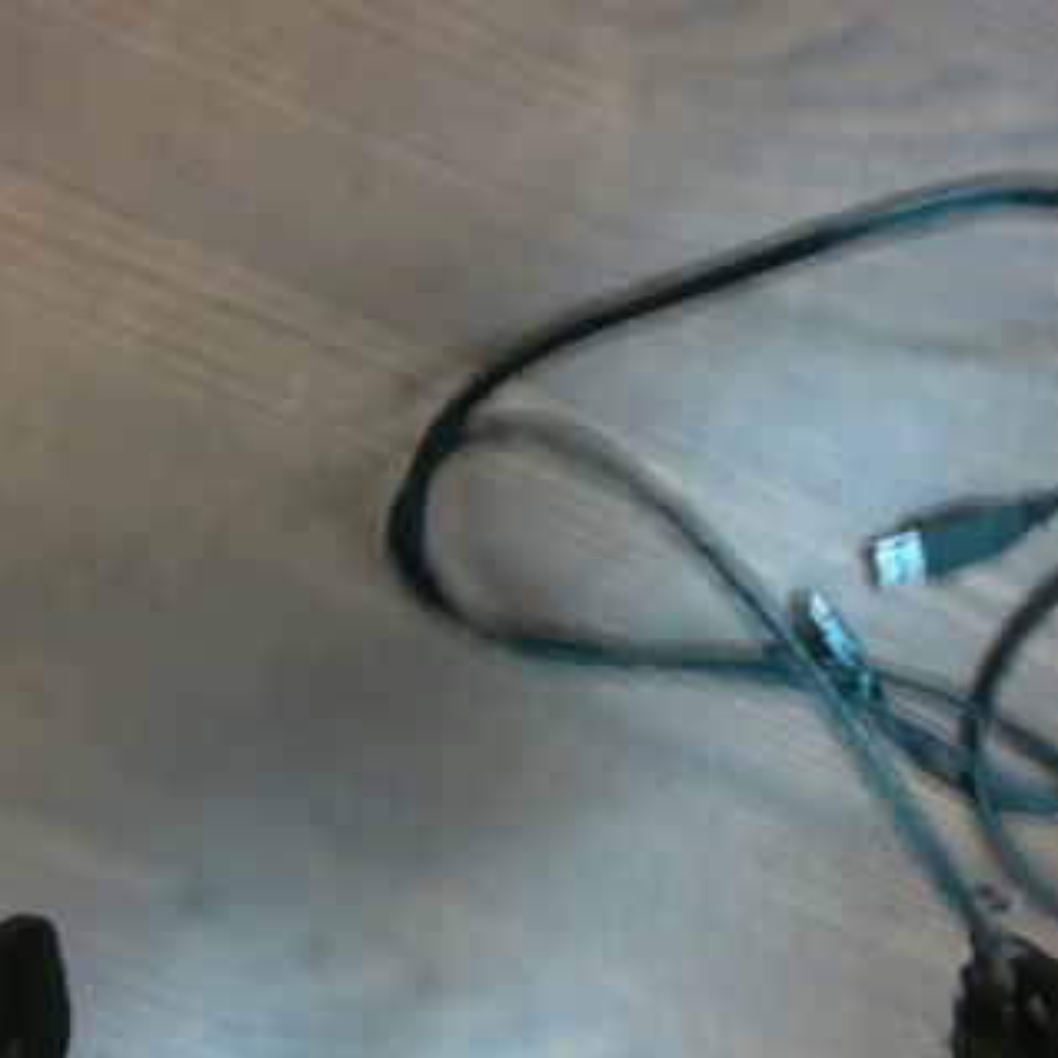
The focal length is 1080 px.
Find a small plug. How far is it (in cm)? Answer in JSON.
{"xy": [963, 533], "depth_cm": 29.4}
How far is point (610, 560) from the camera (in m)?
0.296
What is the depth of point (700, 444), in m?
0.292
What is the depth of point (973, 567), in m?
0.295
